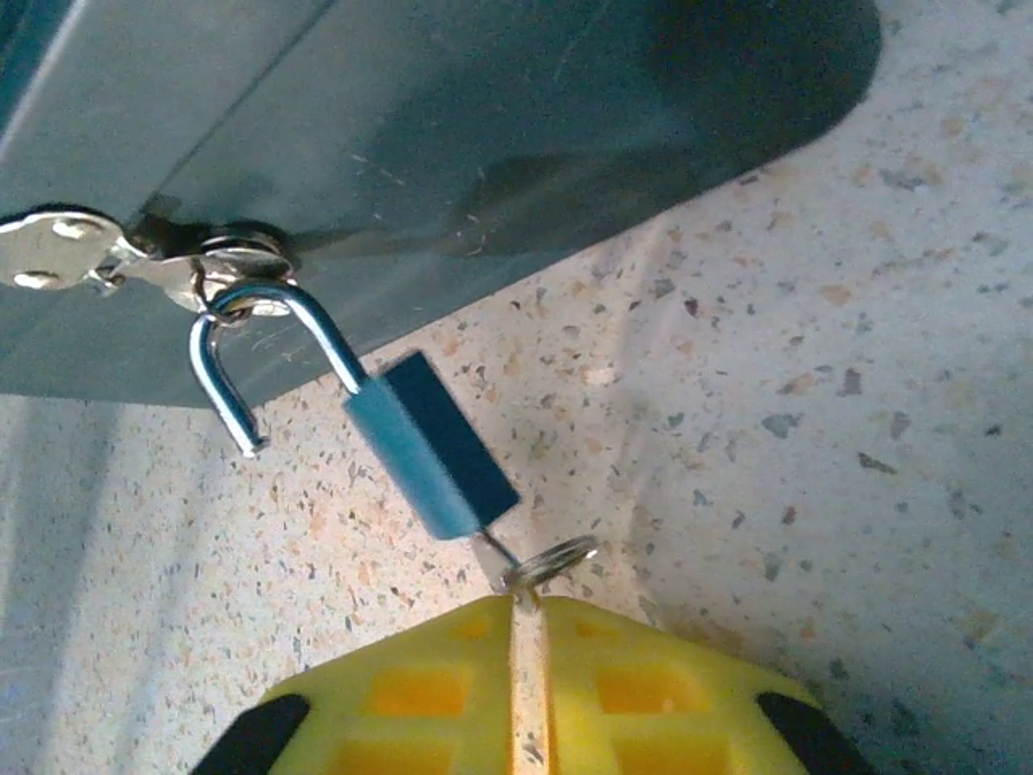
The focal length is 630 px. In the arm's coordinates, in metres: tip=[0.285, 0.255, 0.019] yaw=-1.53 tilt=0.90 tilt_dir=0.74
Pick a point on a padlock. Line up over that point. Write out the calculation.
Padlock: pixel (404, 410)
Where the gripper would land: (566, 620)
Error right in the picture ≈ 0.001 m
Error up in the picture ≈ 0.029 m
Picture right, in the arm's axes = (cos(yaw), sin(yaw)) = (cos(-1.53), sin(-1.53)) = (0.041, -0.999)
Picture up, in the arm's axes = (-sin(yaw), cos(yaw)) = (0.999, 0.041)
Move = error right × picture right + error up × picture up = 0.001 × (0.041, -0.999) + 0.029 × (0.999, 0.041) = (0.029, 0.000) m
Target = tip + move = (0.285, 0.255) + (0.029, 0.000) = (0.314, 0.255) m
Length of the move = √(0.029² + 0.000²) = 0.029 m
Lined up before the move (within 0.02 m)? 0.029 ≥ 0.02, so no
